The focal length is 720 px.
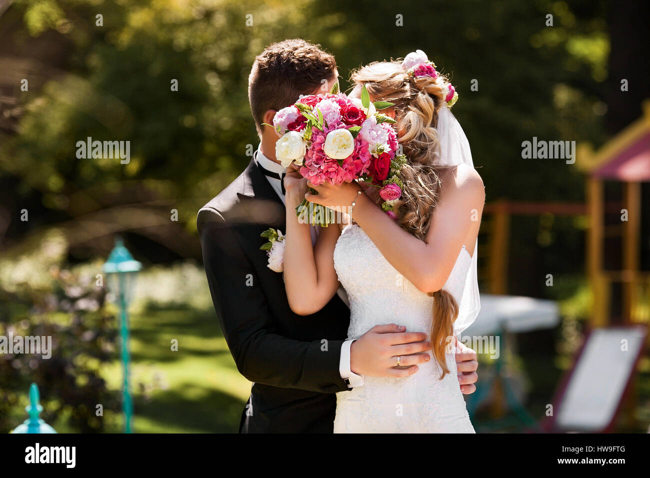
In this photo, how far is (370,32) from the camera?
9.34 metres

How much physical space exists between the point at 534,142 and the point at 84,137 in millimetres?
6117

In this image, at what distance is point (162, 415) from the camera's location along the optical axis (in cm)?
872

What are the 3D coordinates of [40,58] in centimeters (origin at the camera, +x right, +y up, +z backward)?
(-462, 294, -1174)

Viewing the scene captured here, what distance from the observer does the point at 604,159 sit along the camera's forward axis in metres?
9.00

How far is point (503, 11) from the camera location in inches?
371

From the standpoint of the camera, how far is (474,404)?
28.6 feet

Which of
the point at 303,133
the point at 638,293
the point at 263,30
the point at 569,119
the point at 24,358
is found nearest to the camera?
the point at 303,133

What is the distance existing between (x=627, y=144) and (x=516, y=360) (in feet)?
16.6

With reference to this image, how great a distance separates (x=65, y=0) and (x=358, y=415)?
9.71 m

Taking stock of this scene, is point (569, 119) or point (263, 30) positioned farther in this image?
point (569, 119)

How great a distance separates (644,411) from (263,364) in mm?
9001

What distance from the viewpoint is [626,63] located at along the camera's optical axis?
36.7ft

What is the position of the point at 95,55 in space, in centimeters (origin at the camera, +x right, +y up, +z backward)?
(-318, 255, -1002)

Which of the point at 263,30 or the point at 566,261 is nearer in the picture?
the point at 263,30

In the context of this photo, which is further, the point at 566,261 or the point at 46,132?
the point at 566,261

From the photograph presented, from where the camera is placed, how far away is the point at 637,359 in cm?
880

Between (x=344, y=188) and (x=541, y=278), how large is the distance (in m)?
11.6

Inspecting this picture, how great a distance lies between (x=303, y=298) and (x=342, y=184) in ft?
1.49

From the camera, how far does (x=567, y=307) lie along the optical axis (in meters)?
15.2

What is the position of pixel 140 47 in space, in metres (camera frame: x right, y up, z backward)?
(-2.46, 2.55, -9.62)

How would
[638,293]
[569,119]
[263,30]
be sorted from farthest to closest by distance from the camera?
[638,293], [569,119], [263,30]
